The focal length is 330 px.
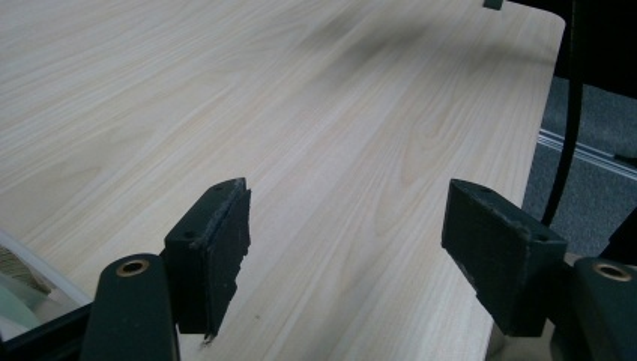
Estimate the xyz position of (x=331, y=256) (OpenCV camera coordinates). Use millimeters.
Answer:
(7, 41, 175)

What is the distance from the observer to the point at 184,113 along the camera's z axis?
0.241 metres

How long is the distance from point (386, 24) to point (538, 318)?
33.9 centimetres

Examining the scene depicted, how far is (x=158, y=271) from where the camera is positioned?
0.065 m

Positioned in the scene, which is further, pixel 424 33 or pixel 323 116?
pixel 424 33

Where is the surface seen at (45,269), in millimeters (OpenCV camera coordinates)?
(-91, 30, 108)

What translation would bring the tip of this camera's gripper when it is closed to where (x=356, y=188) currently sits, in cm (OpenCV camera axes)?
(1.4, -0.2, 9.2)

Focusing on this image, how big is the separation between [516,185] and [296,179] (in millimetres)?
144

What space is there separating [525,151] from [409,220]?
115 millimetres

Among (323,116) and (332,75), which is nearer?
(323,116)

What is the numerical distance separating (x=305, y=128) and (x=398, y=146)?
0.068m

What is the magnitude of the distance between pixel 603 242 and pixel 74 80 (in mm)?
1250

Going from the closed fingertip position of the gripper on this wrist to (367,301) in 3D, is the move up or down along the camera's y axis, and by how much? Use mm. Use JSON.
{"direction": "down", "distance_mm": 52}

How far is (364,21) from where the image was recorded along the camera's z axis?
0.349 m

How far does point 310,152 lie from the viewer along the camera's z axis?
223 millimetres

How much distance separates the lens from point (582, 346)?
6.1cm

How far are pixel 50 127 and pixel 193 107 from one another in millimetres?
96

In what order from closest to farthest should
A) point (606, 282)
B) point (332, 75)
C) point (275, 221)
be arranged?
point (606, 282)
point (275, 221)
point (332, 75)

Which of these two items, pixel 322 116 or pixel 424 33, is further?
pixel 424 33

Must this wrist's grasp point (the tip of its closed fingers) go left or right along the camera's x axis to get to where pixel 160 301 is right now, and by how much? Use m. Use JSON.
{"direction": "left", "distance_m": 0.038}

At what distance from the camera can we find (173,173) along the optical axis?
20.5 centimetres

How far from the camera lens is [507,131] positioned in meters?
0.248

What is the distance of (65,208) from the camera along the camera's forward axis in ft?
0.607

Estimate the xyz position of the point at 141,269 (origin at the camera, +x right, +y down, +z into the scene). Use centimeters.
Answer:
(-3.6, 1.8, 6.6)

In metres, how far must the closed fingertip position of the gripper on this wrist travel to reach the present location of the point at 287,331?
0.076

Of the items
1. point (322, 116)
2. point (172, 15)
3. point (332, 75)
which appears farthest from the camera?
point (172, 15)

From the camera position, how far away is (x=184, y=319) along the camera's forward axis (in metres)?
0.071
